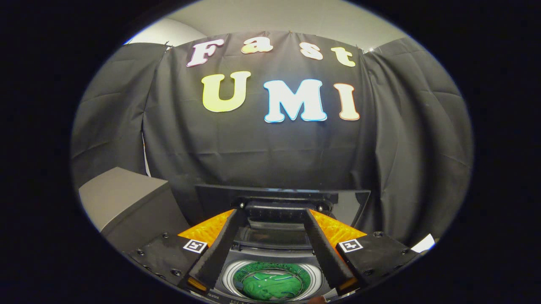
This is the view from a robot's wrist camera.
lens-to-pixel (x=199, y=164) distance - 83.6 centimeters
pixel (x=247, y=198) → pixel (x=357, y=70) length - 122.1 centimeters
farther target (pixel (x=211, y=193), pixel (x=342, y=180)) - pixel (x=342, y=180)
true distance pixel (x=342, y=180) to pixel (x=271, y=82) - 86.4 centimeters
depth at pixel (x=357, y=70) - 72.0 centimeters
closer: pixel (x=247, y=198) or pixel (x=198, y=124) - pixel (x=247, y=198)
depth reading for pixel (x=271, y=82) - 72.9 centimeters
